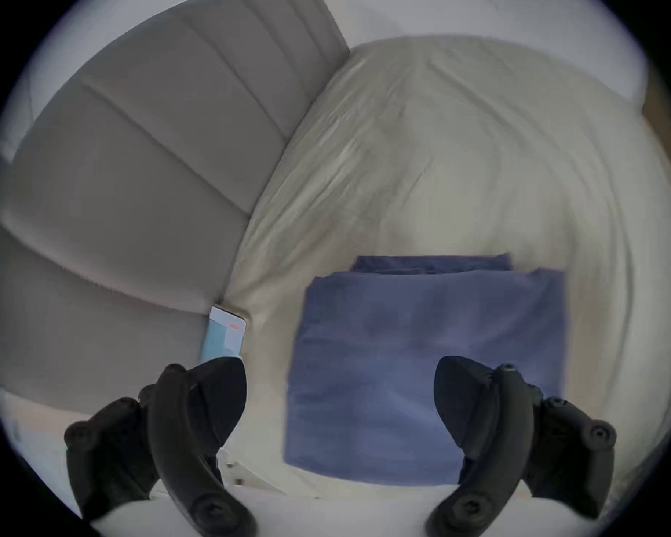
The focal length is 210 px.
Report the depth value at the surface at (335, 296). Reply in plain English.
Somewhere near 20.3 centimeters.
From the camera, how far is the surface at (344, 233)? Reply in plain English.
22.9 centimeters from the camera.
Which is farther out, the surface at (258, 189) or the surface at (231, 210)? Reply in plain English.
I think the surface at (258, 189).
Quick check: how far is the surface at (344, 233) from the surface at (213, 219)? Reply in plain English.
Estimated: 17.0 centimeters.
